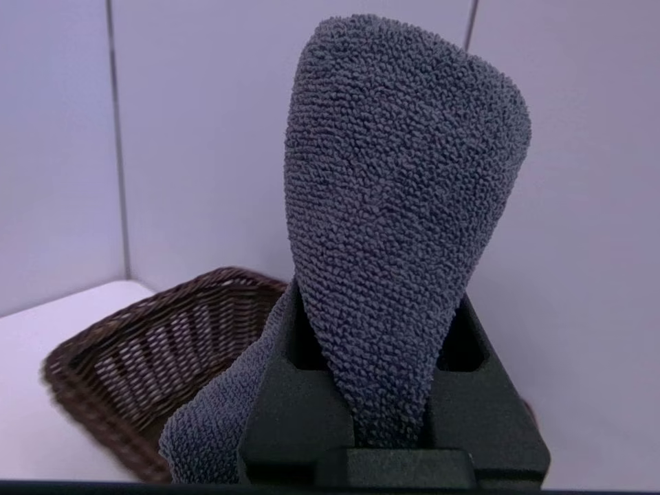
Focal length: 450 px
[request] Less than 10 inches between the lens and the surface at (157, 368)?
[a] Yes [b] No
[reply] [b]
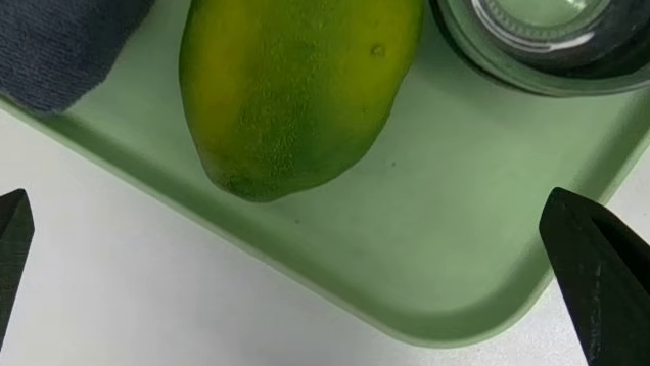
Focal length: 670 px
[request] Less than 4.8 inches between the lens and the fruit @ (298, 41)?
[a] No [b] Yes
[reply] [a]
